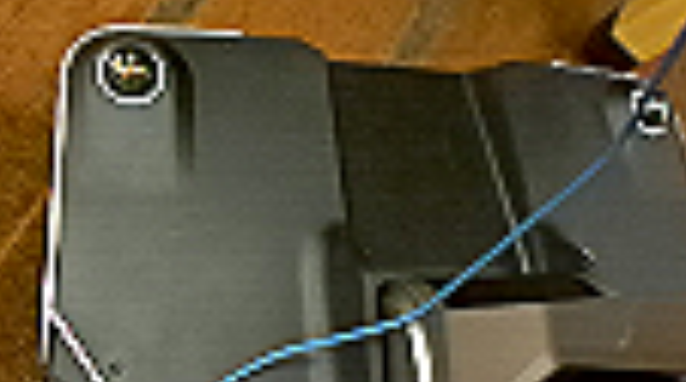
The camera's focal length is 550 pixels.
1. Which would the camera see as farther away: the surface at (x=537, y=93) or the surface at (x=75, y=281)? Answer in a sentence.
In this photo, of the surface at (x=537, y=93) and the surface at (x=75, y=281), the more distant one is the surface at (x=537, y=93).
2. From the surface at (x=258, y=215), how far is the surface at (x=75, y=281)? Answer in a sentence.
The vector from the surface at (x=258, y=215) to the surface at (x=75, y=281) has a length of 0.147 metres.
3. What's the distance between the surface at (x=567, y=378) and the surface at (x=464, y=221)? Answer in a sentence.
The vector from the surface at (x=567, y=378) to the surface at (x=464, y=221) has a length of 0.261 metres.
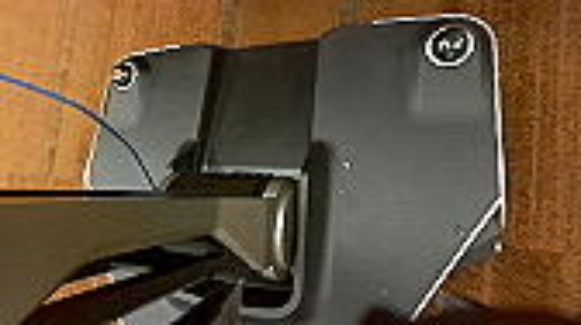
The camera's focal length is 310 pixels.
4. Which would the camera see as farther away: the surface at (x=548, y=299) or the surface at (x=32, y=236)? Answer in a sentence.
In this photo, of the surface at (x=548, y=299) and the surface at (x=32, y=236), the more distant one is the surface at (x=548, y=299).
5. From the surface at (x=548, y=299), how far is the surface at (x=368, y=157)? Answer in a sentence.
The vector from the surface at (x=548, y=299) to the surface at (x=368, y=157) has a length of 0.482 metres.
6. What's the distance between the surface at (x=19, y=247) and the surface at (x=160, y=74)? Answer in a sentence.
The vector from the surface at (x=19, y=247) to the surface at (x=160, y=74) has a length of 0.480 metres.
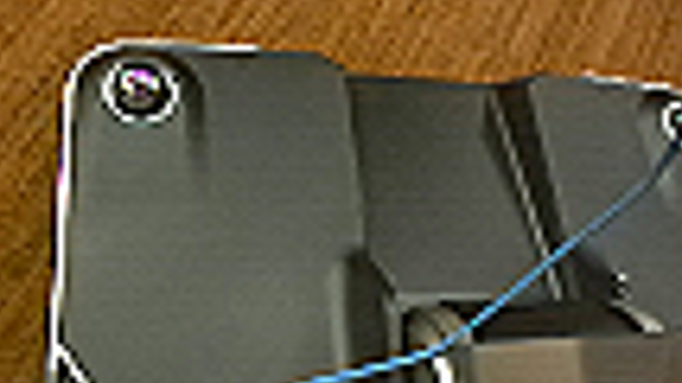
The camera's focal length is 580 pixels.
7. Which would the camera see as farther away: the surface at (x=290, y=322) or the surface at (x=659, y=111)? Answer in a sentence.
In this photo, of the surface at (x=290, y=322) and the surface at (x=659, y=111), the more distant one is the surface at (x=659, y=111).
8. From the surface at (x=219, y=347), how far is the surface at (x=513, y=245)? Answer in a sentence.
The vector from the surface at (x=219, y=347) to the surface at (x=513, y=245) has a length of 0.290 metres.
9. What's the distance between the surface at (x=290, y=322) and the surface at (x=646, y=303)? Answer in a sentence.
The vector from the surface at (x=290, y=322) to the surface at (x=646, y=303) has a length of 0.335 metres.
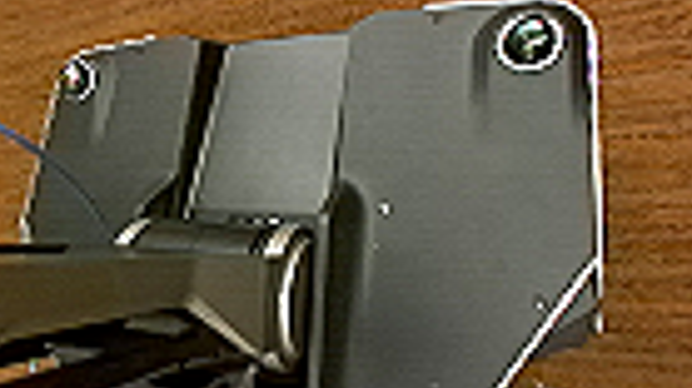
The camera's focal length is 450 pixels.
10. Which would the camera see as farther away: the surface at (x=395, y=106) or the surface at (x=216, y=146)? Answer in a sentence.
In this photo, of the surface at (x=395, y=106) and the surface at (x=216, y=146), the more distant one is the surface at (x=216, y=146).
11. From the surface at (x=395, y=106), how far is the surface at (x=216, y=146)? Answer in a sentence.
The vector from the surface at (x=395, y=106) to the surface at (x=216, y=146) has a length of 0.225 metres.
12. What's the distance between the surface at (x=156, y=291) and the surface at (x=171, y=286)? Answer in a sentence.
The vector from the surface at (x=156, y=291) to the surface at (x=171, y=286) has a length of 0.011 metres.
